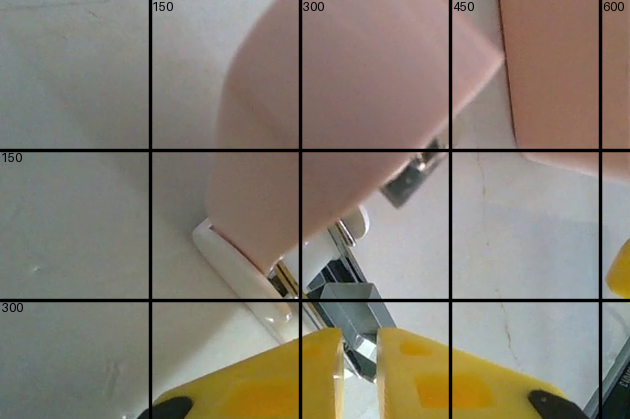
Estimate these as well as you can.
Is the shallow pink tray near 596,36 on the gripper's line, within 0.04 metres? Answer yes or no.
No.
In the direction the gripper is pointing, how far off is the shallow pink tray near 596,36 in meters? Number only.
0.070
